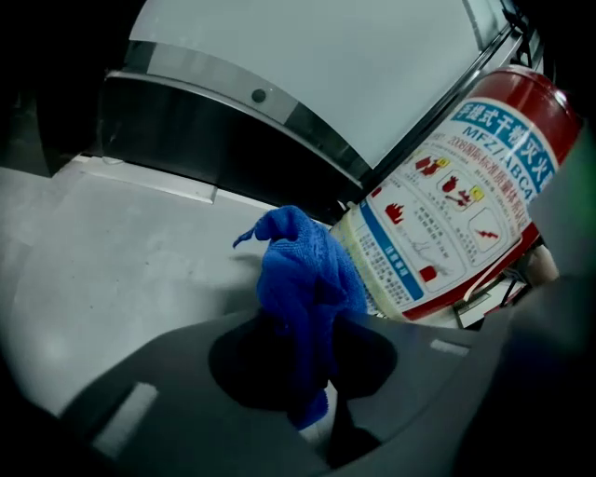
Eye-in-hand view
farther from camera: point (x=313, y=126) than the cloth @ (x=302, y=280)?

Yes.

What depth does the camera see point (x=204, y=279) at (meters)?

0.162 m.

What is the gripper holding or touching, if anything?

A blue cloth

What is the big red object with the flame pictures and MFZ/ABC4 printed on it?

It is a dry powder fire extinguisher.

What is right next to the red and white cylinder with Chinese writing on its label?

A crumpled blue cloth is right next to it.

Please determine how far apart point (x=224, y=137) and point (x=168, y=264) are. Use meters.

0.224 m.

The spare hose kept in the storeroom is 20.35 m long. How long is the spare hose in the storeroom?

The spare hose is 20.35 m long.

